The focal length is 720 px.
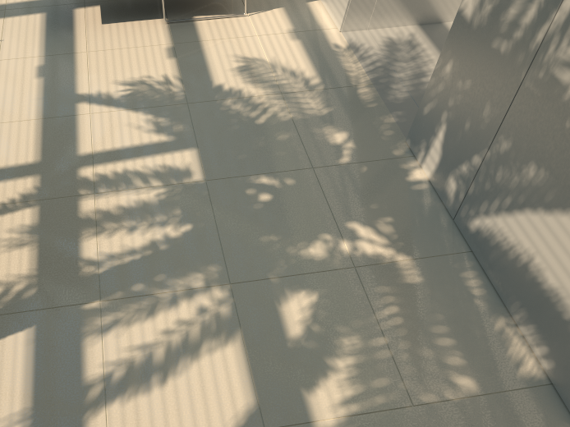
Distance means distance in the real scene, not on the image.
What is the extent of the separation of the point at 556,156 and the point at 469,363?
1.24 m

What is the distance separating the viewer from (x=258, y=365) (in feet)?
13.2

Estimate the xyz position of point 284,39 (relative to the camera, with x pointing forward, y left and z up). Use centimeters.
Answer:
(722, 1, 166)

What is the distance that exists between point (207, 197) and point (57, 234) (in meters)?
1.09

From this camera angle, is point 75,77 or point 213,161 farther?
point 75,77

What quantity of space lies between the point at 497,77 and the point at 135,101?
304cm

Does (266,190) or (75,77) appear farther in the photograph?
(75,77)

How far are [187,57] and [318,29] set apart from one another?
1372mm

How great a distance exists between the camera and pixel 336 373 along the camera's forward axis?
398cm

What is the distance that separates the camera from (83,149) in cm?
569

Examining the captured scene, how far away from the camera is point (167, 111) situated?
616 centimetres

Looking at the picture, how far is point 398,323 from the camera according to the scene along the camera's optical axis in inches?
169

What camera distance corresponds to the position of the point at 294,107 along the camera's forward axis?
6.23 metres

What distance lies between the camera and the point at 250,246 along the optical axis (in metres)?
4.82

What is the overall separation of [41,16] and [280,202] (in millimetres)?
3927

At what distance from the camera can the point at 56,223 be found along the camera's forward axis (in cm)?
497

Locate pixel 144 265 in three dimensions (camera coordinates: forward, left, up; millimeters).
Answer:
(4652, 918, -340)

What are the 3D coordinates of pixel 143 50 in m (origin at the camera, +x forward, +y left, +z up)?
(7.02, 1.35, 1.53)

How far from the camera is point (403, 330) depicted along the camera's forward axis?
14.0 ft

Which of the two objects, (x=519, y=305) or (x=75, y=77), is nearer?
(x=519, y=305)

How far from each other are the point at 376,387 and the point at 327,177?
198cm

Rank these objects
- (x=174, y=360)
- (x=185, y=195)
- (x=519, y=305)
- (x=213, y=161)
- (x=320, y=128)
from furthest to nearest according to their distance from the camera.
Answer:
1. (x=320, y=128)
2. (x=213, y=161)
3. (x=185, y=195)
4. (x=519, y=305)
5. (x=174, y=360)

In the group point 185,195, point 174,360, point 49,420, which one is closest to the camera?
point 49,420
